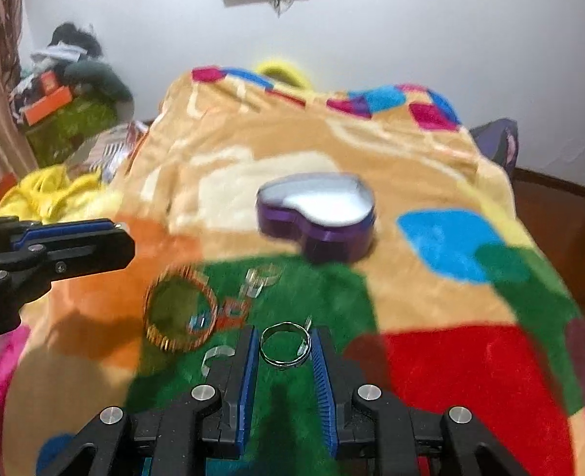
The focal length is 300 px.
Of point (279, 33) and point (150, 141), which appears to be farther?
point (279, 33)

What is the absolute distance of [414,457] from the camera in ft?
0.163

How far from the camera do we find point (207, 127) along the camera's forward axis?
54.4cm

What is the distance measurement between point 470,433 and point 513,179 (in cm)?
190.9

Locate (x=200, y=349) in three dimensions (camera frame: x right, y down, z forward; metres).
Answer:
(-0.056, 0.067, 0.168)

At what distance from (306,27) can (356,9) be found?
0.250m

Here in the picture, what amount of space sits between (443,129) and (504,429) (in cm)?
64.3

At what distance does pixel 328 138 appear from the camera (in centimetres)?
37.5

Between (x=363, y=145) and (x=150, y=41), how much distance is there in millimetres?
1565

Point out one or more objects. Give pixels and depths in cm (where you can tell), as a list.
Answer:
- gold bangle (179, 310)
- yellow cloth (42, 193): 52.0 cm
- silver ring (285, 344)

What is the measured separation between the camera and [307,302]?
0.194m

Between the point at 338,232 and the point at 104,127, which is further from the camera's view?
the point at 104,127

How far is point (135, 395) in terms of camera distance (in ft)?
0.441

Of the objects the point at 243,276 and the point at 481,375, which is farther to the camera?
the point at 243,276

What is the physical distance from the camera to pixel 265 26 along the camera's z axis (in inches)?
46.23

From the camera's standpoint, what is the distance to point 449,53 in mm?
1083

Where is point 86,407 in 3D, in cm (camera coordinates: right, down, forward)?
(-11.6, 9.3, 11.9)

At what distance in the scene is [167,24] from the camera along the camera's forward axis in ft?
3.897
